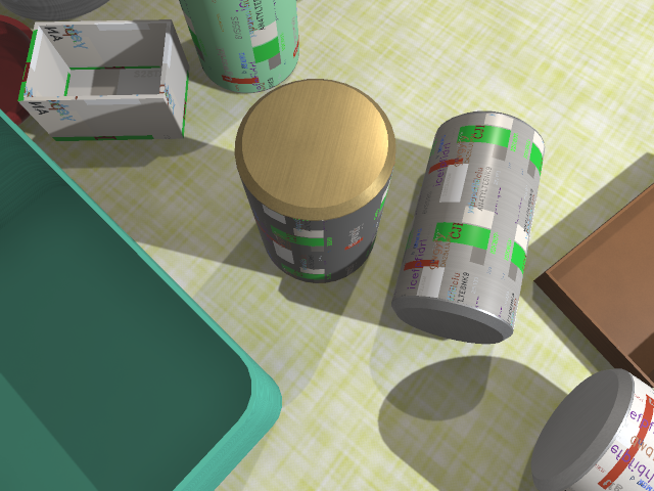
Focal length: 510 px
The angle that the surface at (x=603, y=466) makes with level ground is 28 deg.
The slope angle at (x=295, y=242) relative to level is 90 deg.
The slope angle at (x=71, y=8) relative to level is 84 deg.
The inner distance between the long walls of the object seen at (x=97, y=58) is 2 in.
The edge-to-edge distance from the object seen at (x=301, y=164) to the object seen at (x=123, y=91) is 3 in.
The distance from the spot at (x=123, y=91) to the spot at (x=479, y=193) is 10 in.
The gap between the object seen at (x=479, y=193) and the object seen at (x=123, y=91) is 7 in.
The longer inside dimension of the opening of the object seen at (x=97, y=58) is 3 in.
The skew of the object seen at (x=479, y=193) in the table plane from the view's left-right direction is 73 deg.
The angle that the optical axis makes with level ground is 70 deg.
